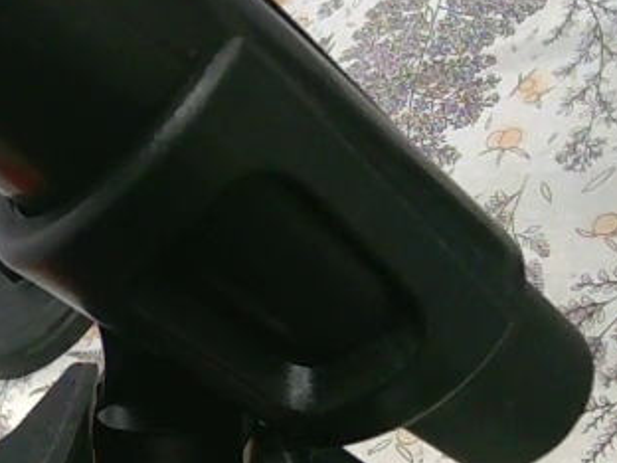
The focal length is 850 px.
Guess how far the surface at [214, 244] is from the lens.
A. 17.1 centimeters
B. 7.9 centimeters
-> B
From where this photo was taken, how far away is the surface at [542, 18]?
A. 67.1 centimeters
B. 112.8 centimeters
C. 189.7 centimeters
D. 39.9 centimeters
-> D
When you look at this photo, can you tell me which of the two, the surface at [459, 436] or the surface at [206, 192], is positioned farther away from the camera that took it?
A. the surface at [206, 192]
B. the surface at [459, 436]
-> B
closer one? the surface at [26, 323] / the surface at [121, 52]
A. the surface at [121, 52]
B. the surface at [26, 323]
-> A
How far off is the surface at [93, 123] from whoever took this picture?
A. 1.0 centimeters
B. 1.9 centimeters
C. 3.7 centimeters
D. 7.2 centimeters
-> D
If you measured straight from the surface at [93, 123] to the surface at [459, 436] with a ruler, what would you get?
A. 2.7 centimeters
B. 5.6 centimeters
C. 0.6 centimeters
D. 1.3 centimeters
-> B
